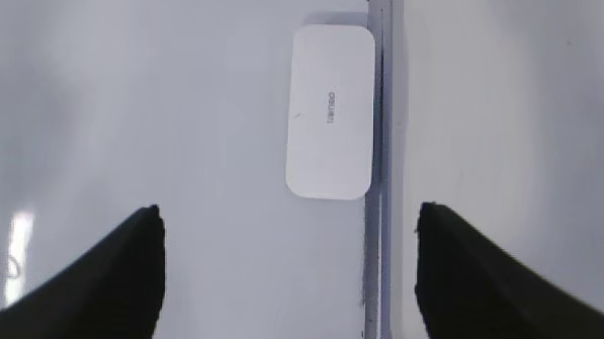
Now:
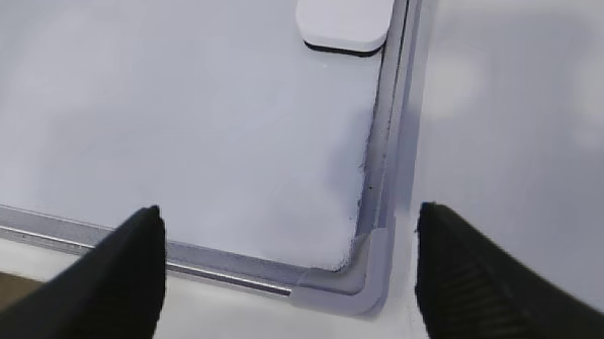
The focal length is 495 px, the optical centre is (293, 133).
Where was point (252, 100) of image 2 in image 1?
[260, 250]
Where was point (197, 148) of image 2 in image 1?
[223, 302]
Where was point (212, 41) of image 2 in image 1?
[212, 194]
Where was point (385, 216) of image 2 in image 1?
out of view
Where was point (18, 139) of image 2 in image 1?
hidden
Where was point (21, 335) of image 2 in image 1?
on the gripper
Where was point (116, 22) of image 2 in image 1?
[118, 184]
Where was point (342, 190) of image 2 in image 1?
[348, 325]
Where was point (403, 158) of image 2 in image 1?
[391, 283]
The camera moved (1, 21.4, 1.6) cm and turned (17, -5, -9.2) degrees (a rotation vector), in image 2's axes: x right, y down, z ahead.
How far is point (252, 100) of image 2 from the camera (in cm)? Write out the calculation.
Same point in image 1: (260, 250)
Lens distortion: small
Without the rotation = (260, 250) rotated by (-17, 5, 9.2) degrees = (269, 416)
Shift in y = 416 - 100 = 316 px
Pixels from centre = 416 - 133 = 283 px
Depth = (focal length · move down - pixels from centre · move ahead) / shift = (495 · 21.4 - 283 · 1.6) / 316 = (10593 - 452.8) / 316 = 10140.2 / 316 = 32.1 cm
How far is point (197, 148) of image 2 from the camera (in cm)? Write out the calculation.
Same point in image 1: (223, 302)
Lens distortion: small
Without the rotation = (223, 302) rotated by (-17, 5, 9.2) degrees = (216, 474)
Shift in y = 474 - 148 = 326 px
Pixels from centre = 474 - 133 = 341 px
Depth = (focal length · move down - pixels from centre · move ahead) / shift = (495 · 21.4 - 341 · 1.6) / 326 = (10593 - 545.6) / 326 = 10047.4 / 326 = 30.8 cm
